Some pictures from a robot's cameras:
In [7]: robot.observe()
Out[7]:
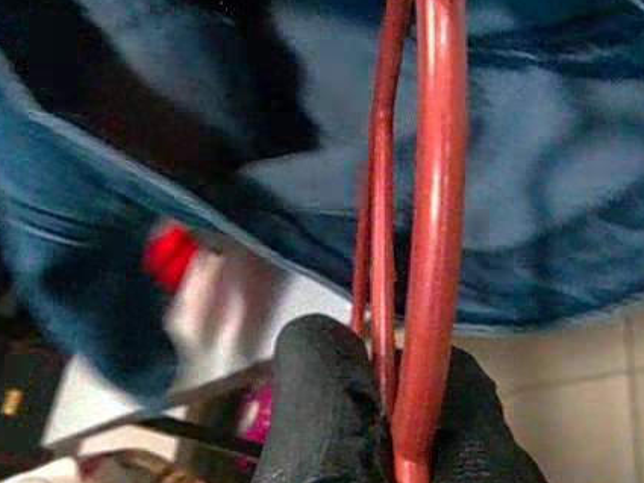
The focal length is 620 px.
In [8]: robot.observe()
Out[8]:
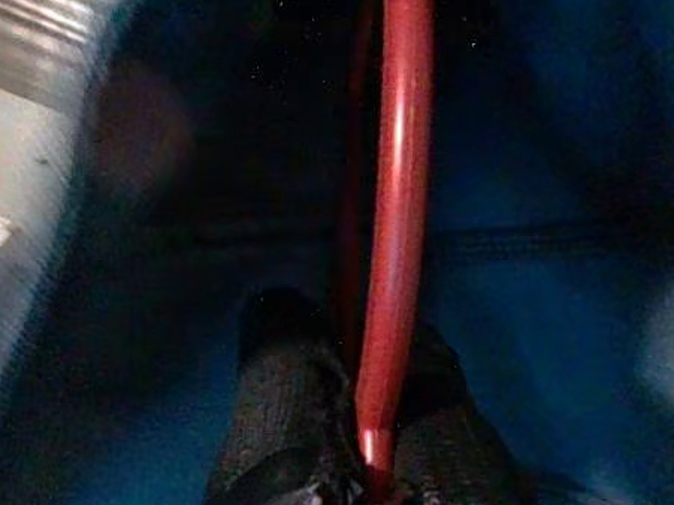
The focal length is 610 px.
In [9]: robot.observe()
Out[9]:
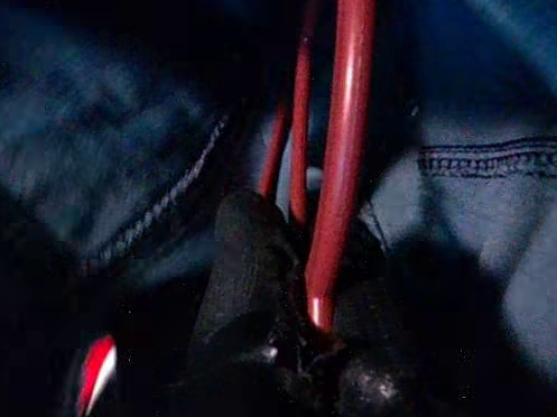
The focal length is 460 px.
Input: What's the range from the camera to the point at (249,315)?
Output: Around 6.2cm.
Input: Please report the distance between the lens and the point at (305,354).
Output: It's about 6.3cm away.
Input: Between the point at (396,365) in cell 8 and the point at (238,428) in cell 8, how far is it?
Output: Around 1.8cm, point to point.
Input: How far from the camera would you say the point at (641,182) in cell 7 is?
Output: Looks like 17.1cm.
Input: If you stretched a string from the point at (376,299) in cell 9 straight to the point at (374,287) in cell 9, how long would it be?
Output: approx 0.2cm
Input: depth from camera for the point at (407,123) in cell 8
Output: The point at (407,123) in cell 8 sits about 6.0cm away.
